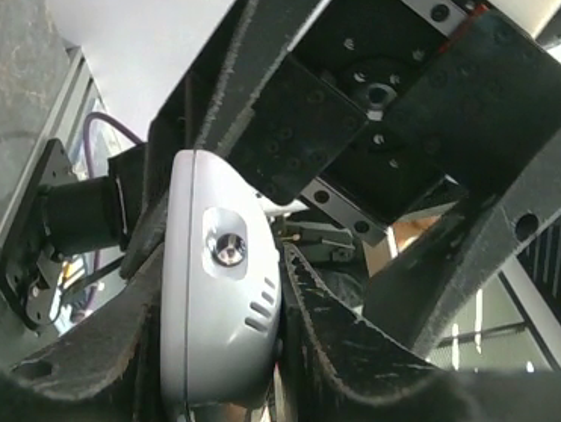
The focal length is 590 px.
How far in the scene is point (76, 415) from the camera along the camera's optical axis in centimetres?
4.8

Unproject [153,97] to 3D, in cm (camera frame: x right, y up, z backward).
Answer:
(-17.3, 15.4, -78.8)

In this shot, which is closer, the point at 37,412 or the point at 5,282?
the point at 37,412

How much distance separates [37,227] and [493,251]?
392 mm

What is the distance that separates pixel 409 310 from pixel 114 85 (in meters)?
0.669

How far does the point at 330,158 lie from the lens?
0.697ft

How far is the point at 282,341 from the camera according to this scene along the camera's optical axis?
10.4 centimetres

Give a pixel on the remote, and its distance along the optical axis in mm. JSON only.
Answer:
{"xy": [215, 280], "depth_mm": 90}

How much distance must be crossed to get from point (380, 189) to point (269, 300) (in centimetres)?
14.7

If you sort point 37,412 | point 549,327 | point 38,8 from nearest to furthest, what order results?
point 37,412 → point 38,8 → point 549,327

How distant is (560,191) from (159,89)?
665 mm

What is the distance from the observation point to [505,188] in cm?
18.6

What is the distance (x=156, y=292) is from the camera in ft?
0.351

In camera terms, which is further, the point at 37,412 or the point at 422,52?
the point at 422,52

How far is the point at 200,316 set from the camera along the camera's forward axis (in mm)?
88

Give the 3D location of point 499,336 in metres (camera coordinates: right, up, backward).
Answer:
(1.541, -0.881, -4.362)

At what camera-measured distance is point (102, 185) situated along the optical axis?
48.8 centimetres

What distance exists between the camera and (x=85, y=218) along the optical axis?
0.480 m
